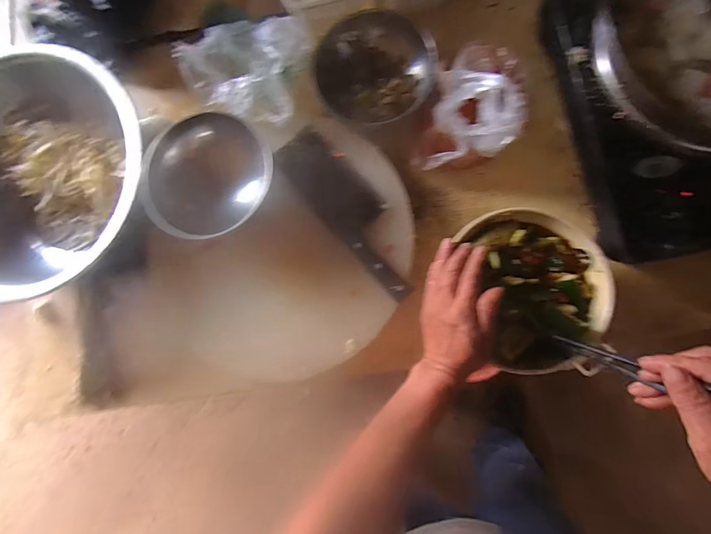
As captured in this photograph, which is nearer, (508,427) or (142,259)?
(142,259)

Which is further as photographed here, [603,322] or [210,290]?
[210,290]

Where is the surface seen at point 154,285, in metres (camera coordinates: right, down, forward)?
(-0.302, 0.028, 0.570)

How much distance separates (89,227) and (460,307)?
61.1cm

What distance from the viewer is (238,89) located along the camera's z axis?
0.544 meters

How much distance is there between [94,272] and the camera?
0.566 m

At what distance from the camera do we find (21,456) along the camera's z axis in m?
1.518

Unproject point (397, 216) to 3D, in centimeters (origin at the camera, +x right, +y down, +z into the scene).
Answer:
(5.9, -7.0, 53.0)

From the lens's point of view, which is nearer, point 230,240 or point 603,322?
point 603,322

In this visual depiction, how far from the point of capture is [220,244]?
563 millimetres

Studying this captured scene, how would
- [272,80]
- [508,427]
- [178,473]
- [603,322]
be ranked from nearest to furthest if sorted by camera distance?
1. [603,322]
2. [272,80]
3. [508,427]
4. [178,473]

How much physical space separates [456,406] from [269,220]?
2.966 feet

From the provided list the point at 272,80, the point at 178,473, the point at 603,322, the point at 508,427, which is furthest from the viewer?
the point at 178,473

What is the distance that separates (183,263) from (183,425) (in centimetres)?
112.3

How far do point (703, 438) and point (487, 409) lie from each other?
0.902 metres

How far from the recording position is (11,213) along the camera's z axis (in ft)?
1.950

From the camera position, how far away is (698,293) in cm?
55.0

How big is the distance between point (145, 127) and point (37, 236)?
253 mm

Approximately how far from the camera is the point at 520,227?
49.0 centimetres

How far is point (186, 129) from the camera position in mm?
510

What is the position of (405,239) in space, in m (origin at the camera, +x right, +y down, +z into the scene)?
(0.069, -0.038, 0.531)

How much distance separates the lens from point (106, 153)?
60.6 centimetres

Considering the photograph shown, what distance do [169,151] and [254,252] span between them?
17.5cm
